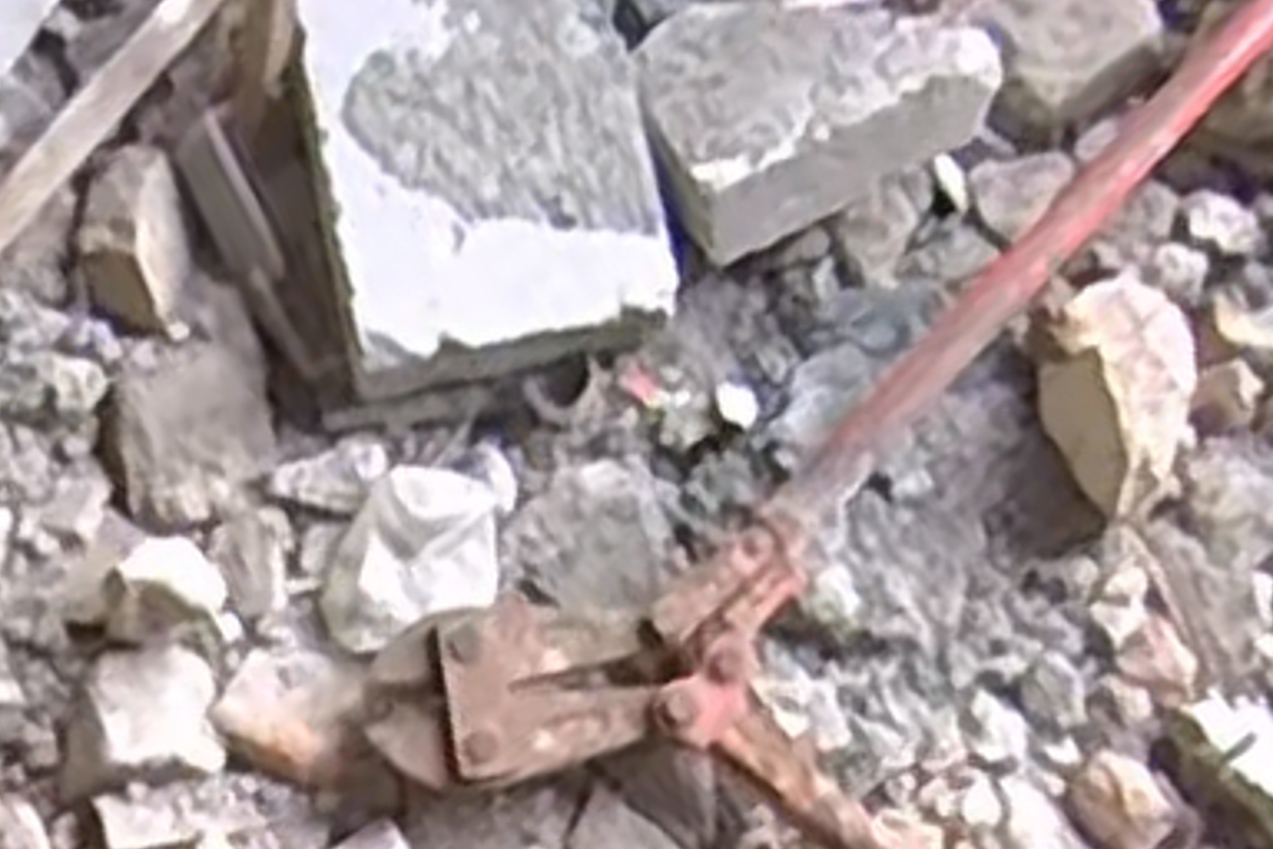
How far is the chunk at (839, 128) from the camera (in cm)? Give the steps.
Edge pixels: (666, 198), (991, 37)
True span ~ 22.0 cm
Apparent span = sqrt((991 - 666)**2 + (198 - 37)**2) = 363 px
Focal length ~ 2110 px
Distance from the camera = focal length * true span / apparent span = 2110 * 22.0 / 363 = 127.9 cm
